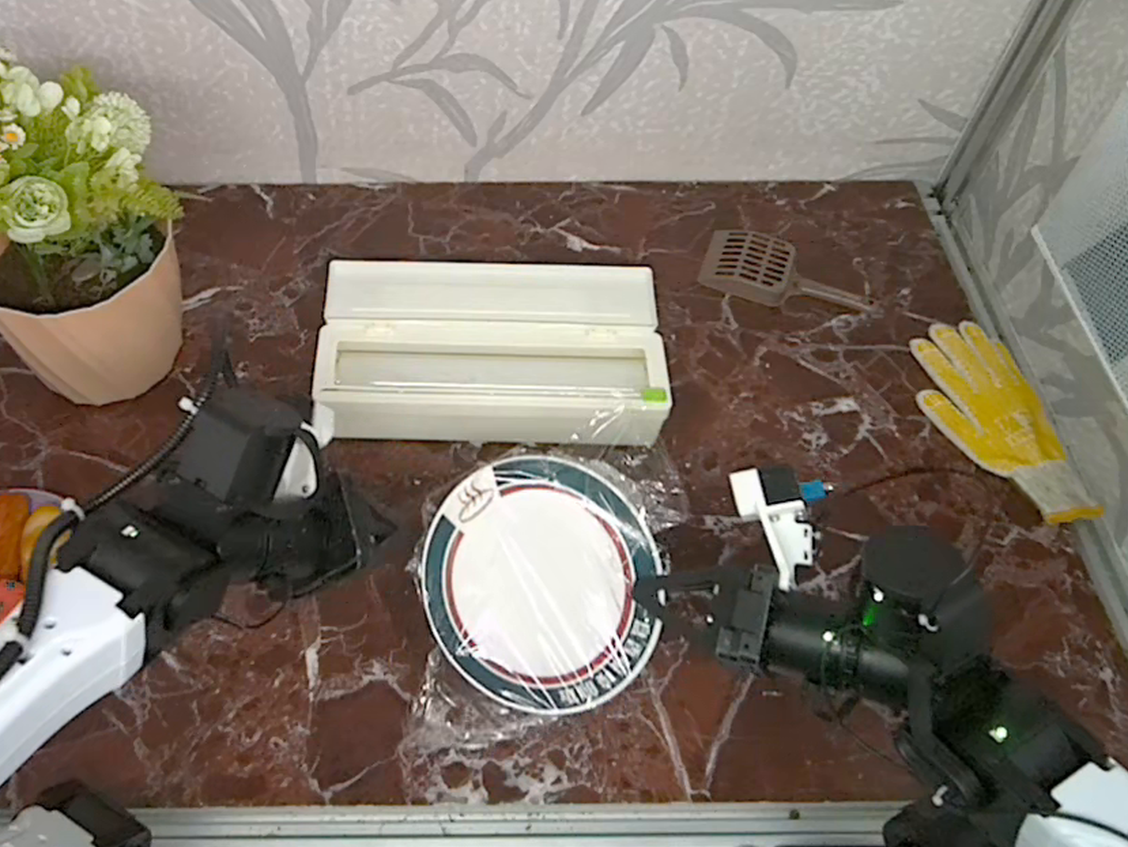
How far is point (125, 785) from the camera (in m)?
0.809
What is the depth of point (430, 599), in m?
0.708
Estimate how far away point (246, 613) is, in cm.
89.9
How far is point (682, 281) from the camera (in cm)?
115.6
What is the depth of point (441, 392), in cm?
95.9
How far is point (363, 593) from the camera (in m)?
0.912
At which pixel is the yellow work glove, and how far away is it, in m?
(992, 414), 1.024 m
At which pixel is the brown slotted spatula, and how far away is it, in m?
(759, 268), 1.122 m
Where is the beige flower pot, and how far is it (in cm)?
(121, 346), 93.2 cm
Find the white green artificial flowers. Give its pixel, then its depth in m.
(44, 170), 0.856 m
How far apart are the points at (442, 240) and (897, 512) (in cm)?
55.8
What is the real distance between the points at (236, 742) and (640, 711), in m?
0.339
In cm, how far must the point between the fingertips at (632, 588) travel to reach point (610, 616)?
2.5
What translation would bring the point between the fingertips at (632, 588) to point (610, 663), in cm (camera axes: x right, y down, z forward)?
-2.1, 4.5, -2.6
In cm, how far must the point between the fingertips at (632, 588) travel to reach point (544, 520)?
7.9
